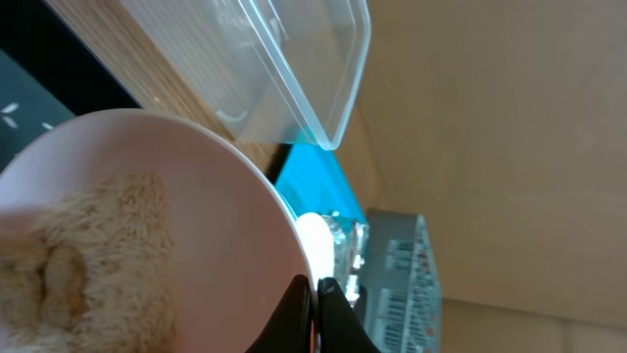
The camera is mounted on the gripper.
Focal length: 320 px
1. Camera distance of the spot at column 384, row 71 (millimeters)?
about 537 millimeters
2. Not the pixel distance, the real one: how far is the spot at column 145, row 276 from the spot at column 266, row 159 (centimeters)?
about 21.2 centimeters
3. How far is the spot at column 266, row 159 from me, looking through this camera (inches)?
about 13.5 inches
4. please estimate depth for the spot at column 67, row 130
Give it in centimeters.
about 11.6 centimeters
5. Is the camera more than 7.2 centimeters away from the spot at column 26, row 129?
yes
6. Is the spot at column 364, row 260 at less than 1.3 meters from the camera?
yes
